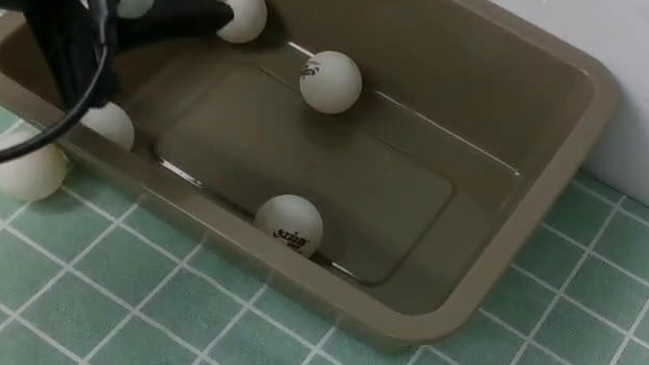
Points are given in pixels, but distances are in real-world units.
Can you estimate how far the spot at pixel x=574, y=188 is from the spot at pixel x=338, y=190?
156 millimetres.
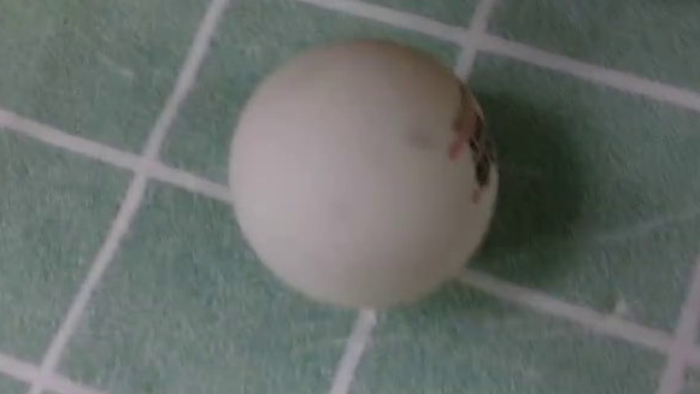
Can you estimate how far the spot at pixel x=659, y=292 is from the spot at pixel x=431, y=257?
38 millimetres.
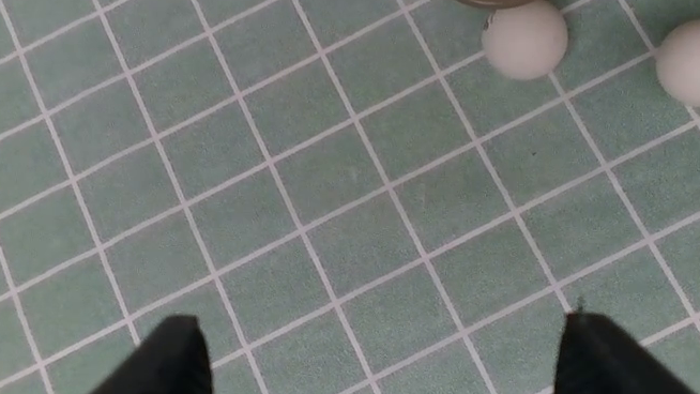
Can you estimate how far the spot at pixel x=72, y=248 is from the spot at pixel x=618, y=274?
267 millimetres.
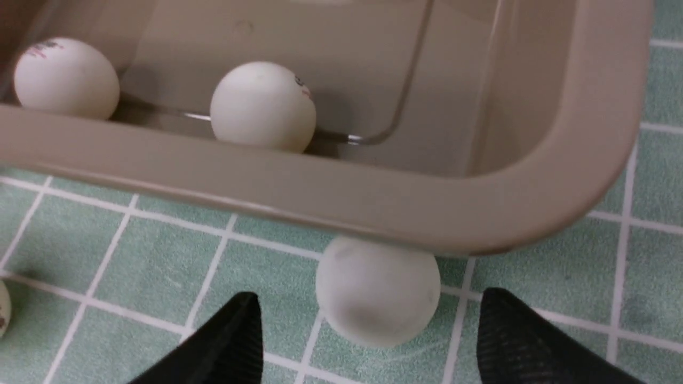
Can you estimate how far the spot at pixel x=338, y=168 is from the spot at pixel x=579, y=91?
48 millimetres.
